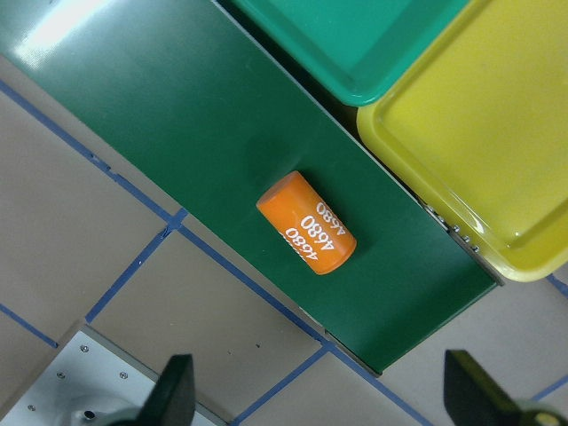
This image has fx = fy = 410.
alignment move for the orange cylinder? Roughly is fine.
left: 0 cm; up: 4 cm
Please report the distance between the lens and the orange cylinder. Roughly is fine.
33 cm
